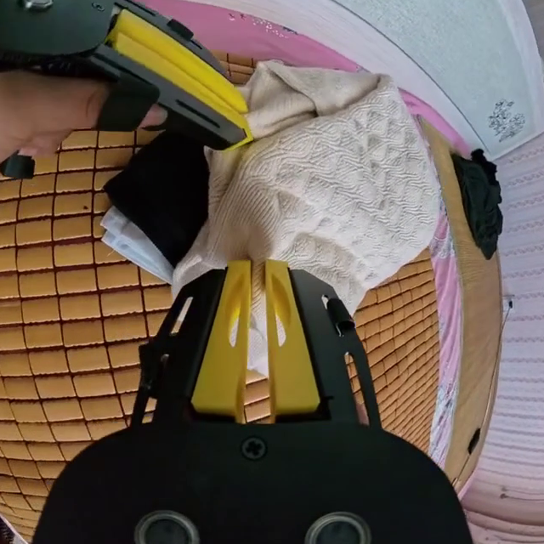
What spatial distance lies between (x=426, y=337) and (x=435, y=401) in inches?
8.43

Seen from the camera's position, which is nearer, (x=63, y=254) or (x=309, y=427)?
(x=309, y=427)

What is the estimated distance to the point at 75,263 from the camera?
0.165m

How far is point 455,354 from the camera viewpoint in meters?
0.563

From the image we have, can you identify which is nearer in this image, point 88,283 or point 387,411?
point 88,283

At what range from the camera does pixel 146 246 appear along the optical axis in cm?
18.4

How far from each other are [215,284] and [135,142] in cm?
19.3

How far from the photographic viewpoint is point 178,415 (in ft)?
0.178

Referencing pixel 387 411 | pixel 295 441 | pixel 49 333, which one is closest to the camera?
pixel 295 441

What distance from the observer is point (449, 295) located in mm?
548

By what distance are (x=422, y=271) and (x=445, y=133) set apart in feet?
1.990

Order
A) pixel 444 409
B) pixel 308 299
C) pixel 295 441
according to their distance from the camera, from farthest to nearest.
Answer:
pixel 444 409 > pixel 308 299 > pixel 295 441

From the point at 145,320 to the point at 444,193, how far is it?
0.832 meters

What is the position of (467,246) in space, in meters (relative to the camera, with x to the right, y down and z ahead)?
(0.686, -0.079, 0.674)

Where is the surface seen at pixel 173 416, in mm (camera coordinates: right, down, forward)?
(-26, 39, 54)

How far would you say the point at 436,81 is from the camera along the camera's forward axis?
41.9 centimetres

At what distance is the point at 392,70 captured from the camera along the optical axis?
396 mm

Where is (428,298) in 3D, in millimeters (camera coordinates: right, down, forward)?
(358, 63, 478)

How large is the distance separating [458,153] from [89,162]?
116.0 cm

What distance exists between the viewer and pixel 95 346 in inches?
6.77

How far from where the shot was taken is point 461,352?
0.596 meters

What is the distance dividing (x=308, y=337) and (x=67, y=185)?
0.233 m
